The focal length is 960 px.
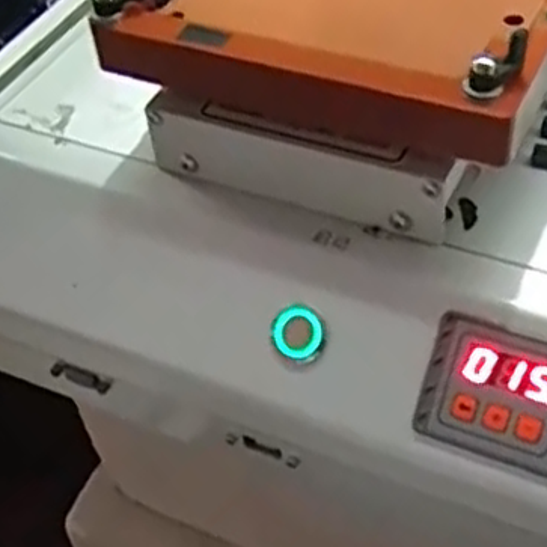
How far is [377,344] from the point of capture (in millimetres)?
337

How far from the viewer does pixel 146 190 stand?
1.254 ft

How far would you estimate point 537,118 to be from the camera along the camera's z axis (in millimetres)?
379

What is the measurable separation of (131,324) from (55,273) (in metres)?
0.04

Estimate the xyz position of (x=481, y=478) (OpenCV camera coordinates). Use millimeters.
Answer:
(70, 69, 323)

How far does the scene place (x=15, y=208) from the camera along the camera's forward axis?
390mm

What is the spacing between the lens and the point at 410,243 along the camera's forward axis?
13.63 inches

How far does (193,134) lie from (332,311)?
88 millimetres

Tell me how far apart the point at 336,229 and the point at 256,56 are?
0.239ft

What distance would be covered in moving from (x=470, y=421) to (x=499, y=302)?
41mm

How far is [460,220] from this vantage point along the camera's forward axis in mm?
350

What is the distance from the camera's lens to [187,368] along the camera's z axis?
36.6 centimetres

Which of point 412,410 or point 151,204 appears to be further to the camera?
point 151,204

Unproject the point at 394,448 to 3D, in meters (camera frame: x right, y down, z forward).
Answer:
(0.041, 0.060, 0.329)

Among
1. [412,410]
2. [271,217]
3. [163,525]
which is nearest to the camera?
[412,410]

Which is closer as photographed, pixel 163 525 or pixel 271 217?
pixel 271 217

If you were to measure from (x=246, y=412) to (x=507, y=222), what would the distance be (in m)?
0.12

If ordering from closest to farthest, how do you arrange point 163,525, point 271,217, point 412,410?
point 412,410
point 271,217
point 163,525

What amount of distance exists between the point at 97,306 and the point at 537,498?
180 mm

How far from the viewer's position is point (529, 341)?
318 mm

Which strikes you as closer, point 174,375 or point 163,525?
point 174,375

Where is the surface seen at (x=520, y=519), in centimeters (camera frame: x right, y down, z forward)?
(8.3, 8.3, 32.3)

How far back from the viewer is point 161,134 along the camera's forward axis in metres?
0.37
